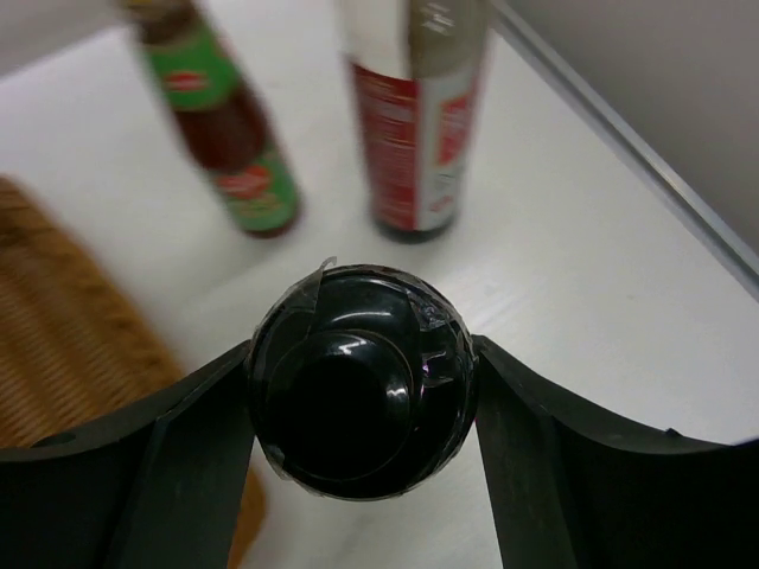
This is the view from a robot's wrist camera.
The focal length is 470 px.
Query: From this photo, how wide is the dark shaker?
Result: ~5.5 cm
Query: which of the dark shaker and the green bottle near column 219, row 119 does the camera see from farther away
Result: The green bottle
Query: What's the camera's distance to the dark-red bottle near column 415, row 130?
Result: ~20.8 cm
